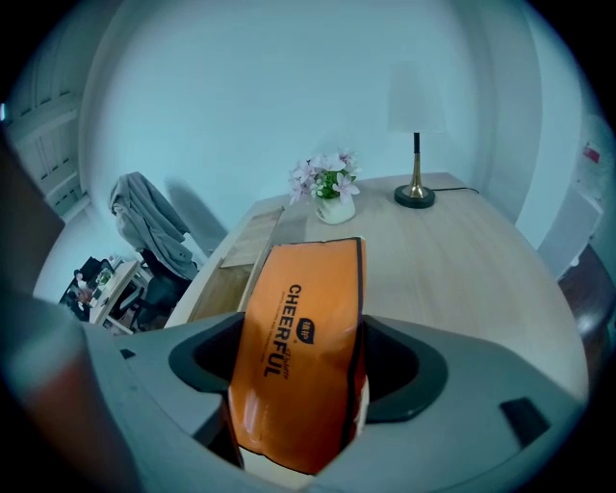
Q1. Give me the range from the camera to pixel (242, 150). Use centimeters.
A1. roughly 57.9 centimeters

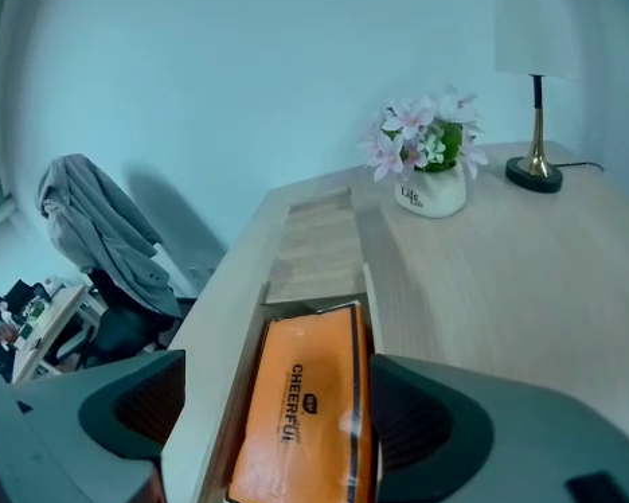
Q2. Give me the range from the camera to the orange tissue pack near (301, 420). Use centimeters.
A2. roughly 10.5 centimeters

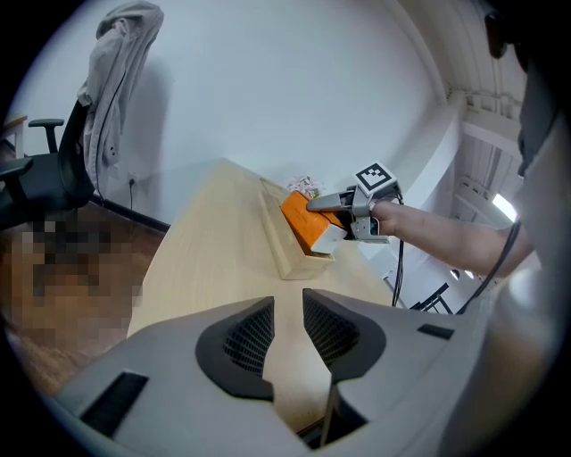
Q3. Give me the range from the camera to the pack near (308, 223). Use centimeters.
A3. roughly 27.9 centimeters

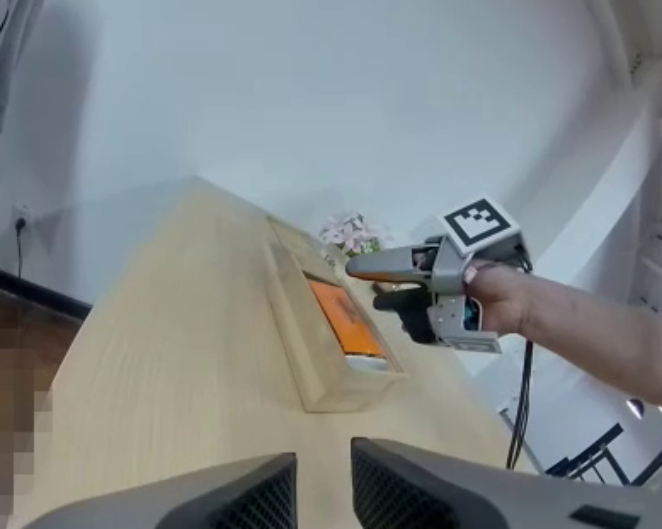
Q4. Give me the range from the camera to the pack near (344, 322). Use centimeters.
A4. roughly 30.8 centimeters

